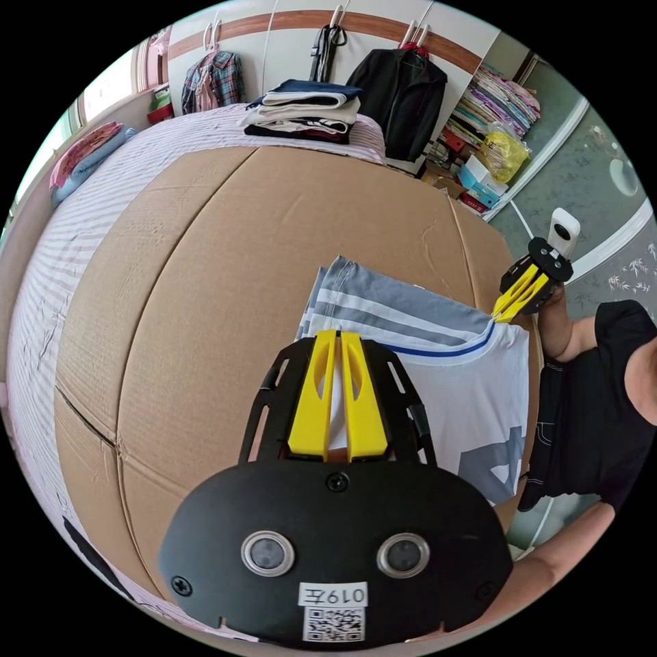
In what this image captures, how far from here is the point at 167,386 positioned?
0.21m

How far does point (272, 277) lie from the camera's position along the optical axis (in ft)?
0.91

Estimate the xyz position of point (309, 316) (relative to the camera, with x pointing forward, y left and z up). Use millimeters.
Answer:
(262, 29, 24)

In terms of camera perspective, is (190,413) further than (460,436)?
No

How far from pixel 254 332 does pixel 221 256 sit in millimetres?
151

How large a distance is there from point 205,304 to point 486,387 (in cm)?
49.6

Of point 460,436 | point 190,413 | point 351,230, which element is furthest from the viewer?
point 351,230

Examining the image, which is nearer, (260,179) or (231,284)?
(231,284)

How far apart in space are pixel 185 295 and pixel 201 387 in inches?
5.68

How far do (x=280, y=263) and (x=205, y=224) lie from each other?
191 mm

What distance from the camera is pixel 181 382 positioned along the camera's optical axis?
21.4 centimetres

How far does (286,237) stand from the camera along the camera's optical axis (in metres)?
0.30

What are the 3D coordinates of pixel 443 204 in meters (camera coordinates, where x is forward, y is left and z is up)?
(0.433, -0.329, 0.378)

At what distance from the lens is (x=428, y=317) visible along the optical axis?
29.4 cm

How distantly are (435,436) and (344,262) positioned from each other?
0.30 m

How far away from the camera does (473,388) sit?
27.0 cm

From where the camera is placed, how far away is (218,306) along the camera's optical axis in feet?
0.83

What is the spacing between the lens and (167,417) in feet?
0.64

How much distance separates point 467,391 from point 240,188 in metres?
0.60

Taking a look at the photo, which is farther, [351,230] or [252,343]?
[351,230]

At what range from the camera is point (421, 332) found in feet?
0.91

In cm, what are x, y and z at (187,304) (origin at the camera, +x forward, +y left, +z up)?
(24.4, 21.8, 4.4)

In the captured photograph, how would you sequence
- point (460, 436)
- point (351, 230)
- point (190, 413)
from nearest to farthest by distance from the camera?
point (190, 413) → point (460, 436) → point (351, 230)
